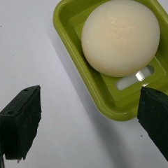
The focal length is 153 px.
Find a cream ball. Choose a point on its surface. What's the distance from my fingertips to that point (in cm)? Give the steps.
Where the fingertips would meet: at (86, 92), depth ≈ 11.2 cm
Cream ball: at (120, 37), depth ≈ 12.2 cm
Ahead = object depth - fingertip depth = 12.2 - 11.2 = 1.0 cm
Right of the fingertips ≈ 2.8 cm
Down from the fingertips ≈ -4.4 cm
Total distance = √(ahead² + right² + down²) = √(1.0² + 2.8² + (-4.4)²) = 5.3 cm
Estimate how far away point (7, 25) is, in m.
0.196
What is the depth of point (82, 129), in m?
0.157
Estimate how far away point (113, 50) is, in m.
0.123
